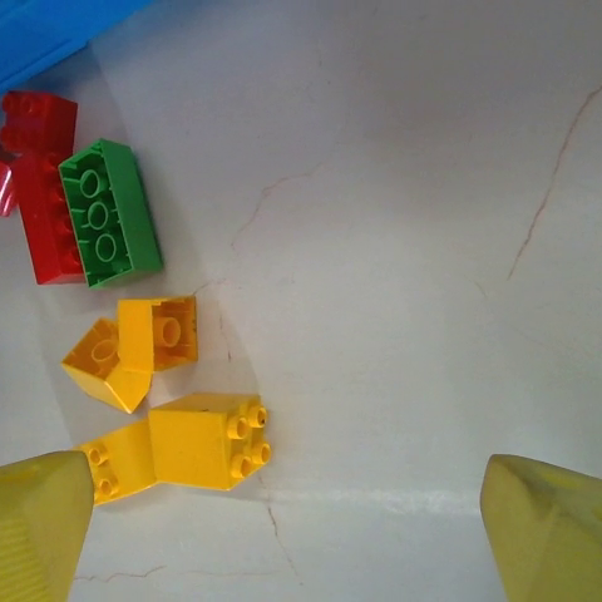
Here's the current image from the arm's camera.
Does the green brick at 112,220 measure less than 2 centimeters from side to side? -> nope
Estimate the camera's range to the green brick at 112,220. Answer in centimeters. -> 22.9 centimeters
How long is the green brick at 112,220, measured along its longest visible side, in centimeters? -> 6.6 centimeters
